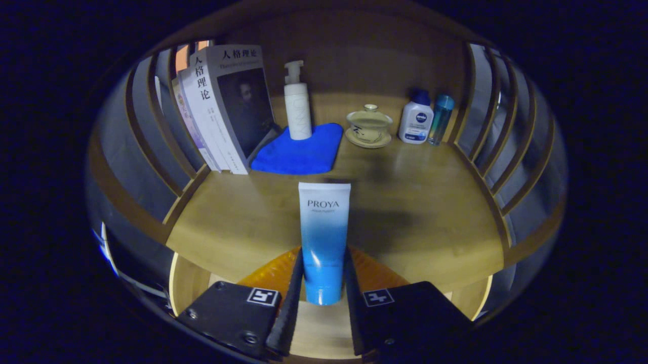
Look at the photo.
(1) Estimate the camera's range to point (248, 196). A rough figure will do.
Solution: 8 in
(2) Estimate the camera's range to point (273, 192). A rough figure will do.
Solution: 9 in
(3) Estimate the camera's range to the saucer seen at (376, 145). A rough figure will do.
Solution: 11 in
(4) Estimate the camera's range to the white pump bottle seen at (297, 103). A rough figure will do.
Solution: 10 in
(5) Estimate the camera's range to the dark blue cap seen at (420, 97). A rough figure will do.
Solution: 9 in
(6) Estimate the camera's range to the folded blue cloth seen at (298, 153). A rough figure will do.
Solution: 10 in
